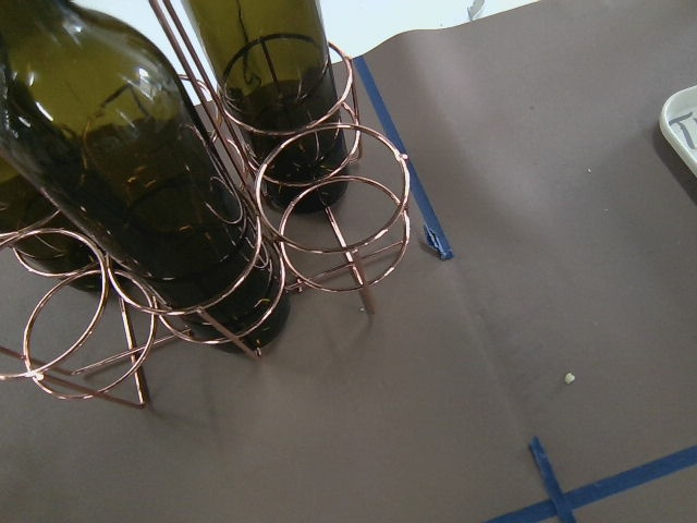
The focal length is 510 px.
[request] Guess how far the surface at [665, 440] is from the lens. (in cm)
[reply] 31.7 centimetres
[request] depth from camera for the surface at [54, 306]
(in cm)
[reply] 39.7 centimetres
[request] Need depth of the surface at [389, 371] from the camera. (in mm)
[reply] 351 millimetres
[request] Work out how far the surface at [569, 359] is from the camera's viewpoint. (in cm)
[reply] 34.3 centimetres
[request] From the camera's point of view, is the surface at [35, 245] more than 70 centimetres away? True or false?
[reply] false
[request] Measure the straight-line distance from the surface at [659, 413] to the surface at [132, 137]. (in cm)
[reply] 34.2 centimetres
